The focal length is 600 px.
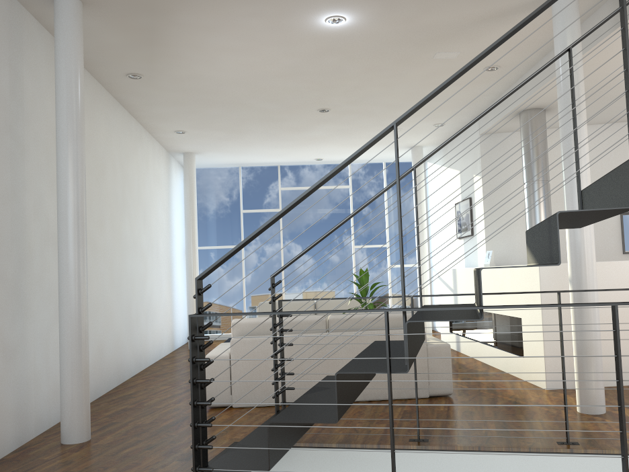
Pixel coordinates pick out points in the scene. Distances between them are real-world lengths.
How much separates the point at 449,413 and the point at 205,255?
5.48 m

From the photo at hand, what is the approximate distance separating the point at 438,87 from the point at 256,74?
291 centimetres

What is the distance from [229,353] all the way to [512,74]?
3.17 metres

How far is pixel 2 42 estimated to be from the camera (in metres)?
3.12

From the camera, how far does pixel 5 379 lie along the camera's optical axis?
3.00 m

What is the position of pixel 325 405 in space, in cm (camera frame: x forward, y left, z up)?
(226, -4, -64)

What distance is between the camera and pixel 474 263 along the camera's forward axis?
20.9 ft

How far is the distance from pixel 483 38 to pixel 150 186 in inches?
147

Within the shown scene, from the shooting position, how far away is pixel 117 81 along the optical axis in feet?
15.4

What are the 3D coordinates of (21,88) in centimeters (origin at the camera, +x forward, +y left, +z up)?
(333, 162, 81)

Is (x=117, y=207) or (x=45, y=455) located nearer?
(x=45, y=455)

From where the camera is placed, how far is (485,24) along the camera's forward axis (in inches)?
152

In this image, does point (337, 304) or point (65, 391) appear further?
point (337, 304)

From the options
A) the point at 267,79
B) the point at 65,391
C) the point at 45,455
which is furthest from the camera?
the point at 267,79

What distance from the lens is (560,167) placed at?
19.3ft

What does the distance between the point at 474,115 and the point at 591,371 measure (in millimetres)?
3465

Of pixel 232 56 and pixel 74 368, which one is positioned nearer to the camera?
pixel 74 368

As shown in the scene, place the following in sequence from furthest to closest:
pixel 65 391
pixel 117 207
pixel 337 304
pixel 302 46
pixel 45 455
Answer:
1. pixel 337 304
2. pixel 117 207
3. pixel 302 46
4. pixel 65 391
5. pixel 45 455

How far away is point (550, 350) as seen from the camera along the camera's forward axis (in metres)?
3.97

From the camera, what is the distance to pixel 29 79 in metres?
3.43

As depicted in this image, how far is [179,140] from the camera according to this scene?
671cm

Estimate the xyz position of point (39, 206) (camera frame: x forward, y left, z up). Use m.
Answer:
(3.50, 1.60, 0.17)

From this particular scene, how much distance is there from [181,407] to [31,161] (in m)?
1.79
